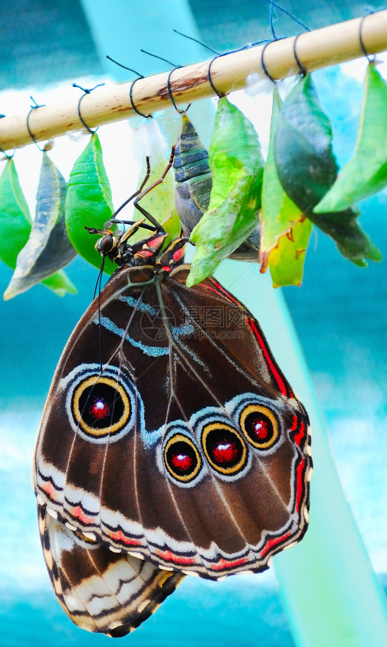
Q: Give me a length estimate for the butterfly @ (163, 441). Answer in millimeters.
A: 83
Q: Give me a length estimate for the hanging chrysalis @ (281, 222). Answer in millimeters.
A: 30
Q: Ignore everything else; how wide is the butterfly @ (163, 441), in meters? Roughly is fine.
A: 0.06
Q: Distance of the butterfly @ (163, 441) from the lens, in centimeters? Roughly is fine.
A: 16
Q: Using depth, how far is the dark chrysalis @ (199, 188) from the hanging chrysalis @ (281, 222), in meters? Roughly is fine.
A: 0.03
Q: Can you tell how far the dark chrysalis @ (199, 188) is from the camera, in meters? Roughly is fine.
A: 0.14
